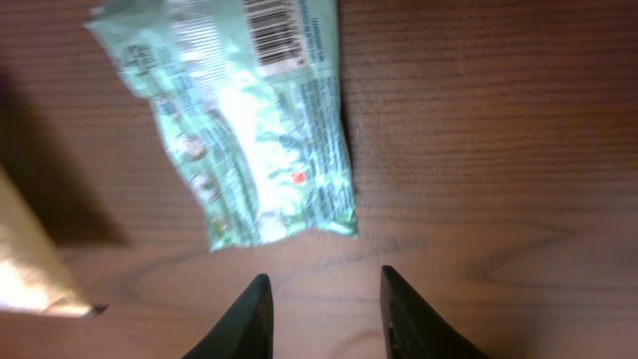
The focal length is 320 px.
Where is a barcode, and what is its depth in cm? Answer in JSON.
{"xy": [284, 39], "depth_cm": 9.9}
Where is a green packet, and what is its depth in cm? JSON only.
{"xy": [229, 61], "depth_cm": 10.1}
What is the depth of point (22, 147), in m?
0.152
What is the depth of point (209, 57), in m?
0.101
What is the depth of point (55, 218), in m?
0.179
